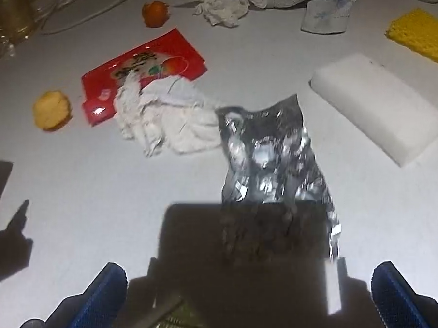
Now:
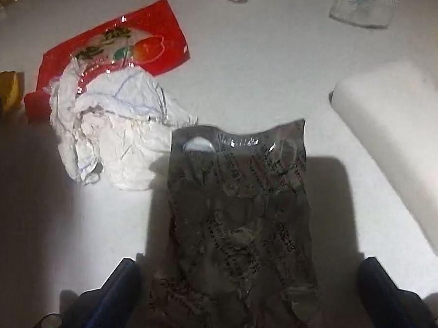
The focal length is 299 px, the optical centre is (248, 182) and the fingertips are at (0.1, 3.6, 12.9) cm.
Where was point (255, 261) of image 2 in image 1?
[283, 178]
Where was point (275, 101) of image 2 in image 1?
[274, 89]
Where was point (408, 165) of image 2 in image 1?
[370, 116]
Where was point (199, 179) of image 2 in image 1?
[239, 136]
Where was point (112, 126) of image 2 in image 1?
[169, 112]
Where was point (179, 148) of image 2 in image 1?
[222, 117]
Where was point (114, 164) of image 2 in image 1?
[175, 137]
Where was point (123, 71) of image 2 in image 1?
[169, 78]
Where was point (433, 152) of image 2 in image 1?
[383, 104]
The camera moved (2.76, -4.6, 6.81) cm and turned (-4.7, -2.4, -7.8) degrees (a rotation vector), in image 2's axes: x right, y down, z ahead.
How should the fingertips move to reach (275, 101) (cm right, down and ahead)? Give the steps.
In image 1: (274, 89)
Lens distortion: too large to triangulate
Depth ≈ 16.0 cm
Right of the camera ≈ 1.5 cm
Down from the camera ≈ -4.5 cm
From the fingertips = (right, down, depth) - fingertips = (1.5, -4.5, 16.0) - (0.1, 3.6, 12.9) = (1.4, -8.1, 3.1) cm
If I closed now, would that point be between the fingertips? no
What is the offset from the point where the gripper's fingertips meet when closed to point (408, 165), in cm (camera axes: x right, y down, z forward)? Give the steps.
In image 1: (370, 116)
Lens distortion: too large to triangulate
Depth ≈ 12.3 cm
Right of the camera ≈ 7.3 cm
Down from the camera ≈ -0.8 cm
From the fingertips = (right, down, depth) - fingertips = (7.3, -0.8, 12.3) - (0.1, 3.6, 12.9) = (7.2, -4.4, -0.6) cm
If I closed now, would that point be between the fingertips? no
